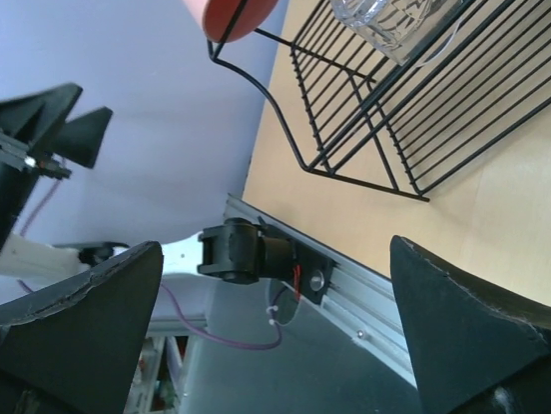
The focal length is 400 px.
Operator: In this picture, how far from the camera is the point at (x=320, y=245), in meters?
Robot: 0.569 meters
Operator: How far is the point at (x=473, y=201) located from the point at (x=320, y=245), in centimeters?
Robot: 23.7 centimeters
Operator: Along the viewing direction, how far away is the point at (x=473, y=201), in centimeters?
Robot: 38.1 centimeters
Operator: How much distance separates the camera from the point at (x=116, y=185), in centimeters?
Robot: 75.6 centimeters
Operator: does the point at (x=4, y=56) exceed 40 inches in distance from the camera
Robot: No
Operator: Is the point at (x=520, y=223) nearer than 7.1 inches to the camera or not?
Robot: No
